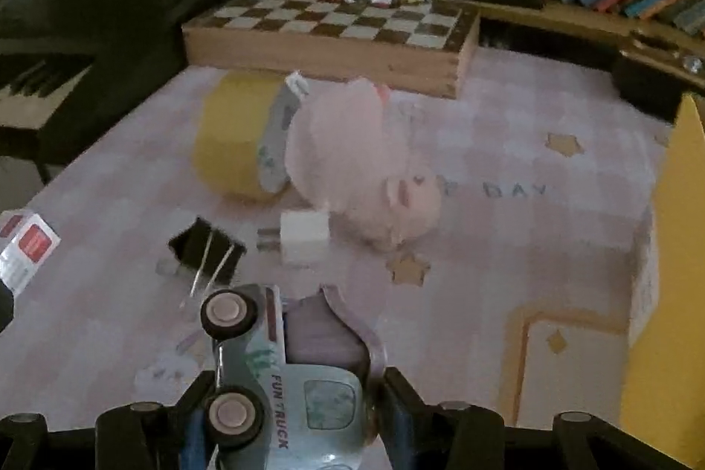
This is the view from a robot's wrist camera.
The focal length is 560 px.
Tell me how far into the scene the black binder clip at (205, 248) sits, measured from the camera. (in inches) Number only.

12.1

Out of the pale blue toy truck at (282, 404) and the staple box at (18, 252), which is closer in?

pale blue toy truck

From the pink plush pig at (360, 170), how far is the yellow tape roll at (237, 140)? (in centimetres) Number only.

7.7

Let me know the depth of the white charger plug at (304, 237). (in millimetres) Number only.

321

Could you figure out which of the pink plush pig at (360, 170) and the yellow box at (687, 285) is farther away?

pink plush pig

